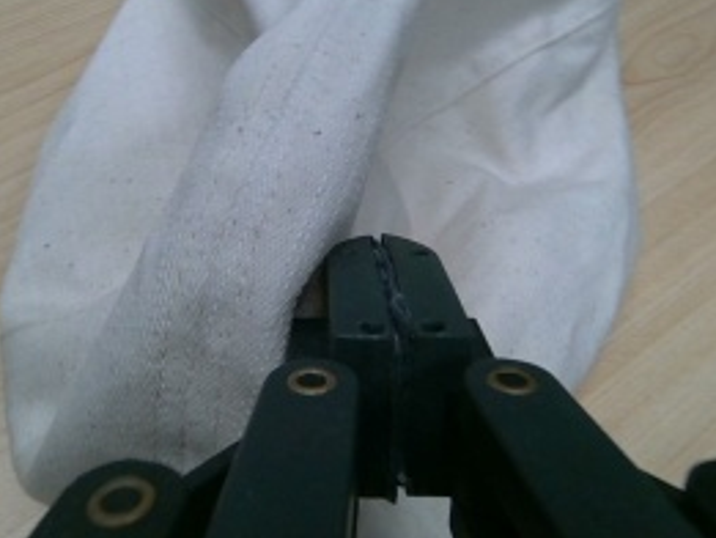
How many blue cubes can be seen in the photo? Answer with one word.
Zero
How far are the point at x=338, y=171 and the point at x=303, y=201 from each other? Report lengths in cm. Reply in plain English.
Between the point at x=338, y=171 and the point at x=303, y=201, the distance is 0.9cm.
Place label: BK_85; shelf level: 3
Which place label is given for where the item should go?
BK_85
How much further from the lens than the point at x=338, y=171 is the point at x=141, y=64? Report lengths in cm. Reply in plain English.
With the point at x=338, y=171 set to zero depth, the point at x=141, y=64 sits at 8.9cm.
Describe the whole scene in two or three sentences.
A black robot gripper reaches in from the bottom of the view, with its jaws together. In front of it, a piece of off-white woven fabric lies folded and creased on a light wood-grain surface.
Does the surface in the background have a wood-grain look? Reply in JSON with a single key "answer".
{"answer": "yes"}
